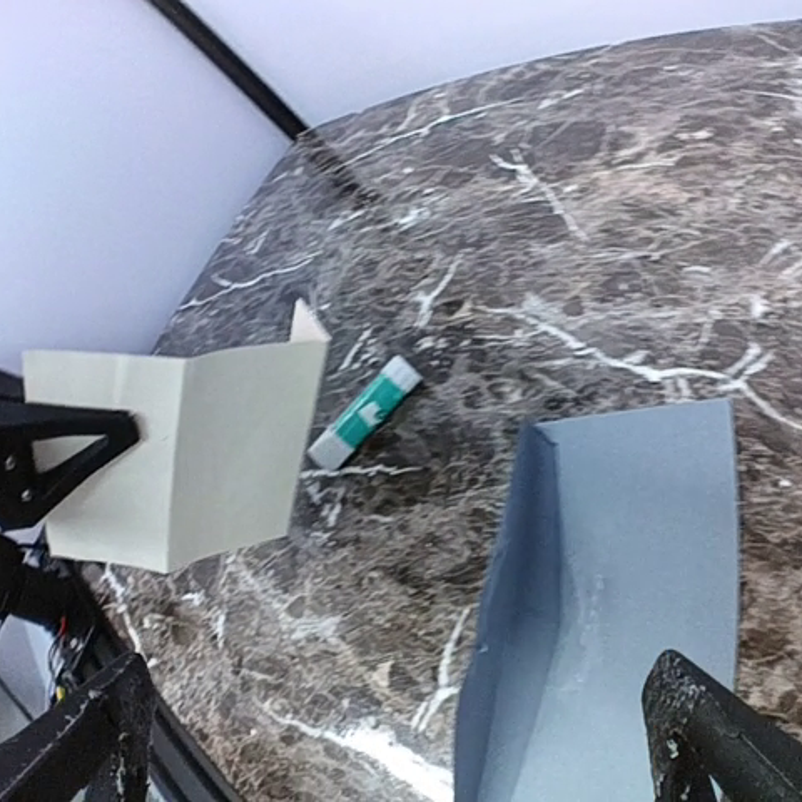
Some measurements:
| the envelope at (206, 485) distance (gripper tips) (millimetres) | 207 |
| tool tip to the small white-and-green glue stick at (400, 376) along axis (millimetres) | 283 |
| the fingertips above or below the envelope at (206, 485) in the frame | below |
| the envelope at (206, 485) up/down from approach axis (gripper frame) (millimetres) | 70 down |
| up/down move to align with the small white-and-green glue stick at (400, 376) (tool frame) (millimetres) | 59 down |
